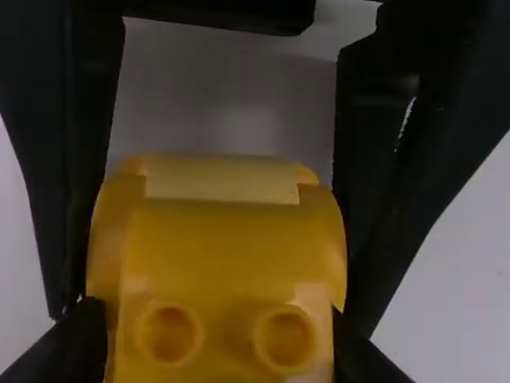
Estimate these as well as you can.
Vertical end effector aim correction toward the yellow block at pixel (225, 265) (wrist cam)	up
